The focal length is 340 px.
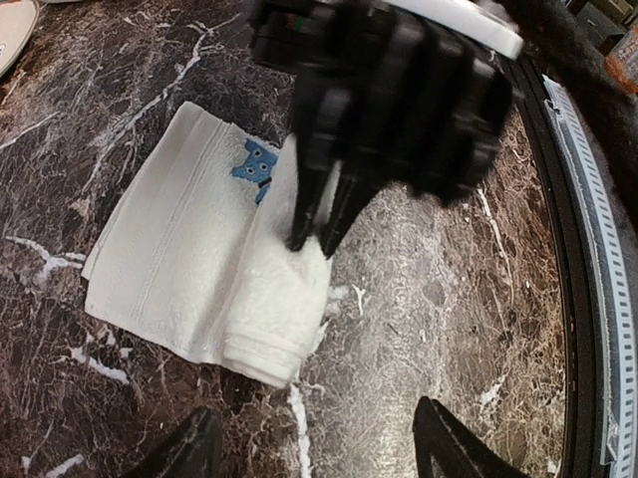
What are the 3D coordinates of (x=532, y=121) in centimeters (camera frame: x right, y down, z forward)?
(24.7, -13.2, 31.0)

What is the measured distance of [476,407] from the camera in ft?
0.59

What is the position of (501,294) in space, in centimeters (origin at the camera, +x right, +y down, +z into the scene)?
(13.6, 3.8, 21.6)

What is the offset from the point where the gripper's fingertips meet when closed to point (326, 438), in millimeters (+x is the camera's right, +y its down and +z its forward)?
(6, 51, 68)

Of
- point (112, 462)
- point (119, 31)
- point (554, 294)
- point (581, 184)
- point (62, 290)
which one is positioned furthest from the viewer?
point (581, 184)

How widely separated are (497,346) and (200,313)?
18.9 centimetres

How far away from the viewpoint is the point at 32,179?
180mm

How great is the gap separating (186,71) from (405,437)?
30.0 centimetres

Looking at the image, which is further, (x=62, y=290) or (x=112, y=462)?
(x=62, y=290)

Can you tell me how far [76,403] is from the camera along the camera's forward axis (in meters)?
0.14

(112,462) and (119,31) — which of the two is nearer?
(112,462)

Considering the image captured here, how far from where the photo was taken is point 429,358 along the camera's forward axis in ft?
0.62

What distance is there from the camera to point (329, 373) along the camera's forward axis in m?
0.17

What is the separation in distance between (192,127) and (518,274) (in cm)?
26.0

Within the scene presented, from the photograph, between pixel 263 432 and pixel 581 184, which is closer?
pixel 263 432

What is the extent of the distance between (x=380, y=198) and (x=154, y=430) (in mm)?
196

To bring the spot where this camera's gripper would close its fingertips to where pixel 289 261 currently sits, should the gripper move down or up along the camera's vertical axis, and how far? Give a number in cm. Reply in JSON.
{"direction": "up", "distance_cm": 4.5}

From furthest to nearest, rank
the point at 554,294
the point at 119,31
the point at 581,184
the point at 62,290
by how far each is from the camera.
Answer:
the point at 581,184
the point at 119,31
the point at 554,294
the point at 62,290

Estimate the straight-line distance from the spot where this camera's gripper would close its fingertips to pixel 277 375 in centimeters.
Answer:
4.2

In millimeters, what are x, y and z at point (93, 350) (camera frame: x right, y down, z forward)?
(-118, 60, 153)

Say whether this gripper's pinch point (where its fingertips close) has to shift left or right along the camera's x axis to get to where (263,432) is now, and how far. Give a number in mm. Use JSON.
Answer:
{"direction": "left", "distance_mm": 27}

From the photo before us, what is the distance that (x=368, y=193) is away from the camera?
136 mm

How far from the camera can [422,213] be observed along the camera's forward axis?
227 mm

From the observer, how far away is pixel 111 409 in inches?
5.66

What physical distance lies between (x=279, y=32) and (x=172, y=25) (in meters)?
0.23

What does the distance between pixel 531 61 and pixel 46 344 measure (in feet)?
2.02

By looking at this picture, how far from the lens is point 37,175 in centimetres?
18.2
